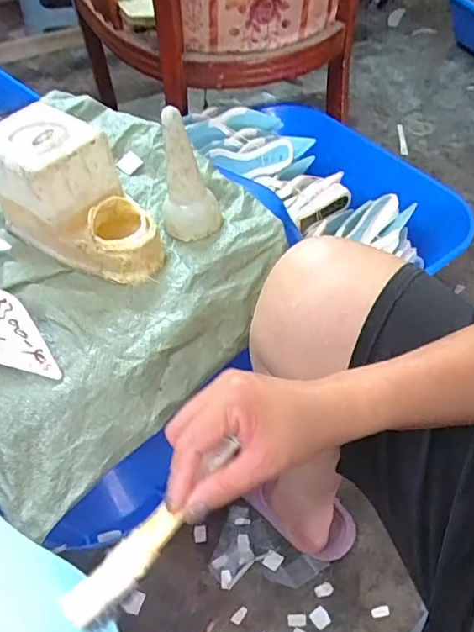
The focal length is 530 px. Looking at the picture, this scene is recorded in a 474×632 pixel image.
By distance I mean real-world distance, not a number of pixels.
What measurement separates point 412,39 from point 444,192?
3.747ft

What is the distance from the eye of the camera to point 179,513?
0.318m

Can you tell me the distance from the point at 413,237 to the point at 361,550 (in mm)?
590

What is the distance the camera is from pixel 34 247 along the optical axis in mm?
663

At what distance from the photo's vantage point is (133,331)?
0.568 m

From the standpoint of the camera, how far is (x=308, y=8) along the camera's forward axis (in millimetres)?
1111

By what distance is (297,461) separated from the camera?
325 mm

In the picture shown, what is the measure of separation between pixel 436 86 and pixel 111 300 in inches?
59.98

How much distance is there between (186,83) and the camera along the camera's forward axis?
1174mm

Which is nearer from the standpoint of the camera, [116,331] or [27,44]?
[116,331]

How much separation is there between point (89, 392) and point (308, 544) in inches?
16.92

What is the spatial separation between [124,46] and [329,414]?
108.5cm

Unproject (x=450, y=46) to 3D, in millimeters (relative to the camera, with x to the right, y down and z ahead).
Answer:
(698, -867, 1810)

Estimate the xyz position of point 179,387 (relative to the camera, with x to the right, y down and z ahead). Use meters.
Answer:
(-0.062, 0.079, 0.567)

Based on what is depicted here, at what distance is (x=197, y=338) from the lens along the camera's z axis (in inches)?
22.90

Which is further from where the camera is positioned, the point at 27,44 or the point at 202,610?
the point at 27,44

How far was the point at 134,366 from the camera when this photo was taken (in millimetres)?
546

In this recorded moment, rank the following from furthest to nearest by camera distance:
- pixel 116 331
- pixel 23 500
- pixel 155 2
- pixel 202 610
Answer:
pixel 155 2, pixel 202 610, pixel 116 331, pixel 23 500

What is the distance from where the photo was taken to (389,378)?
343mm

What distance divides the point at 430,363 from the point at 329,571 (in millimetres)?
554

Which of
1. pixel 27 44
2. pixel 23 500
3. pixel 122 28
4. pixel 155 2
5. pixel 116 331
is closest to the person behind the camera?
pixel 23 500

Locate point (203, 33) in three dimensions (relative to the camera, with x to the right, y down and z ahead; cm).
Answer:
(-6.1, -53.3, 108.9)
